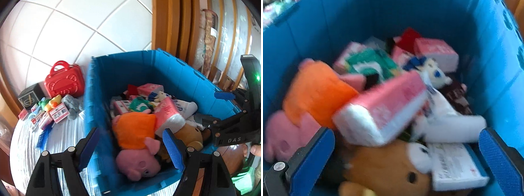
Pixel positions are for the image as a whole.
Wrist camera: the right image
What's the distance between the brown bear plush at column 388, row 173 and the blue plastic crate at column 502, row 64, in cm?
24.1

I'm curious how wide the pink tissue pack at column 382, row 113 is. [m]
0.063

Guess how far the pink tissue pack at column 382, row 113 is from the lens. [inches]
7.4

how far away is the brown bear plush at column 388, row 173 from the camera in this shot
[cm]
17.4

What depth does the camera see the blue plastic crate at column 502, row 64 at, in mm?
267

